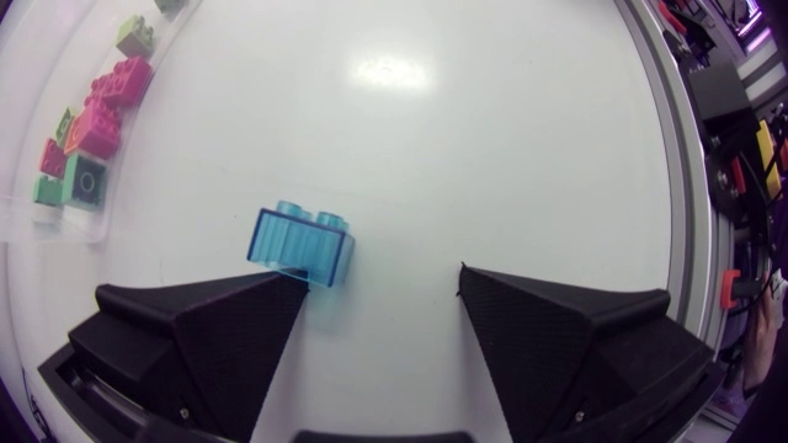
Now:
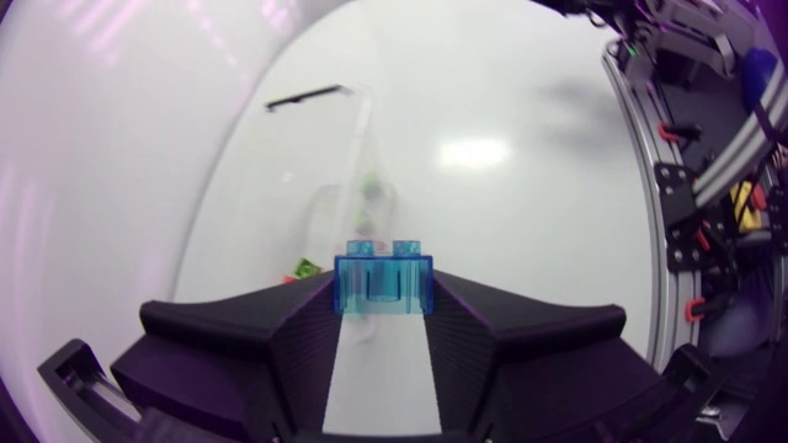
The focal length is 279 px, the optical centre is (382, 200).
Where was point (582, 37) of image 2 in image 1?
out of view
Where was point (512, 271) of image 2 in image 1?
[372, 110]
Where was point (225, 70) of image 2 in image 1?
out of view
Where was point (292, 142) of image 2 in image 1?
out of view
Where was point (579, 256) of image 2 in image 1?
[545, 116]
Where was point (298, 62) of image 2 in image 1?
out of view
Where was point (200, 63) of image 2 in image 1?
out of view
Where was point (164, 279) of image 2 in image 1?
out of view
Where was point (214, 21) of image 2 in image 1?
out of view
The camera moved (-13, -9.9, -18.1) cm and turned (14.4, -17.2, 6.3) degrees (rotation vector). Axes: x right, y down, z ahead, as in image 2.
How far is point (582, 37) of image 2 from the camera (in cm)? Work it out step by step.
Match in image 1: out of view, so can't triangulate
Depth: about 42.6 cm
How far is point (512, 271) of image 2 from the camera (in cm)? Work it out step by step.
Match in image 1: (372, 110)
Lens distortion: too large to triangulate
Depth: about 31.2 cm
